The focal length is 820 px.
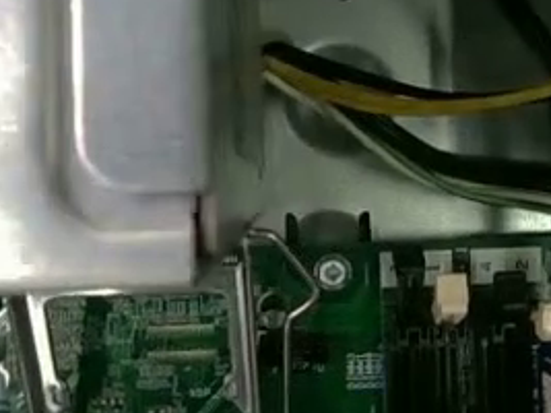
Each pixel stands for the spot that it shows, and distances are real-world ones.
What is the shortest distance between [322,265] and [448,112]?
0.050 metres

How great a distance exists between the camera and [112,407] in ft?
0.617

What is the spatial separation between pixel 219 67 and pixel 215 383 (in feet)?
0.476

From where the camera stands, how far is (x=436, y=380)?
0.182 meters

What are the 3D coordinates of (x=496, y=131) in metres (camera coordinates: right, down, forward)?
(0.053, -0.018, 0.193)

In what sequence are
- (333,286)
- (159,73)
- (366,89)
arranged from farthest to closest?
(333,286) → (366,89) → (159,73)

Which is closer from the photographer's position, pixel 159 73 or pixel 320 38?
pixel 159 73

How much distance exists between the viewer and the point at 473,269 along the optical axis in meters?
0.186

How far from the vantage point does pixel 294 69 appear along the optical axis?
169mm

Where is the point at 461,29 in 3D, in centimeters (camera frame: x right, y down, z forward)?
(4.5, -4.3, 19.4)

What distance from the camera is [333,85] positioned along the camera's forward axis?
0.165 m

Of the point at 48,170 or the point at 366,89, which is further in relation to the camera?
the point at 366,89

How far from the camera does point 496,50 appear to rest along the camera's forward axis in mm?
194

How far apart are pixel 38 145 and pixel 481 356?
6.01 inches

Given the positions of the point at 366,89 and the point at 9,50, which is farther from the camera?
the point at 366,89

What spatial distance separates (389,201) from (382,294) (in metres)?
0.023

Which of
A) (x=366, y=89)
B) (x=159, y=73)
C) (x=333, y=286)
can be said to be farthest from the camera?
(x=333, y=286)

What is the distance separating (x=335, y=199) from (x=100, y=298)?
0.193ft

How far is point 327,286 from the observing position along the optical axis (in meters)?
0.186

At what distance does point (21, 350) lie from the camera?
18.8cm

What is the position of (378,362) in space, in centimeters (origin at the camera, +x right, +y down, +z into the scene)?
(2.4, 3.5, 18.6)

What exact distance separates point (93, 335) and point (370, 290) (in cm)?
6.3

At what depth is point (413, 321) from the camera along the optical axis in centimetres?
18.1
